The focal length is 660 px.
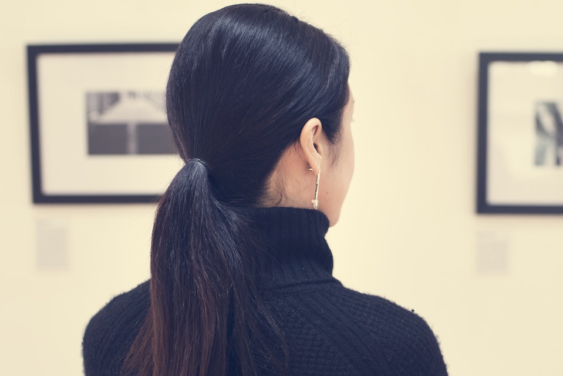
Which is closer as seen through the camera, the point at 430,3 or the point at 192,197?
the point at 192,197

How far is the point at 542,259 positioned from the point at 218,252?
1.22 metres

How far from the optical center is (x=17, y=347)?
187cm

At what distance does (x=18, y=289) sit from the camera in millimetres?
1875

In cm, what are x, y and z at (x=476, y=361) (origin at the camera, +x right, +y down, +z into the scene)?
(52, 46, 166)

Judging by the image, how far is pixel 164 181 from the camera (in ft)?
5.93

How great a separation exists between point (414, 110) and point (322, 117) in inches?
39.7

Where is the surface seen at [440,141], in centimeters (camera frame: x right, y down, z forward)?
(42, -12, 171)

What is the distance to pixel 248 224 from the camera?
73 centimetres

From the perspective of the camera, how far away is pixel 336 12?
1772mm

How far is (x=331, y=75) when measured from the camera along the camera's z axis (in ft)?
2.55

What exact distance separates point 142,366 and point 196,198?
0.65 ft

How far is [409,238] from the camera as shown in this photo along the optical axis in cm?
171

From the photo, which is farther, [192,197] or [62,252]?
[62,252]

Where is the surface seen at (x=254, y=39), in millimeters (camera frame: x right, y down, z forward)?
(-26, -158, 745)

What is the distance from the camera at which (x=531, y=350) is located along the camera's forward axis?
164 cm

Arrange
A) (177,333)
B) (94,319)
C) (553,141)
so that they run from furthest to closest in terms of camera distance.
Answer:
(553,141), (94,319), (177,333)

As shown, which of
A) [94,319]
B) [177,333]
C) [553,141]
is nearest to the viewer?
[177,333]

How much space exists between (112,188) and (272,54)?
46.5 inches

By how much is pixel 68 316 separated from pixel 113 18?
801 millimetres

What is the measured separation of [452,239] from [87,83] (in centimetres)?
104

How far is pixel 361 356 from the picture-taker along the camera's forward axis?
661mm
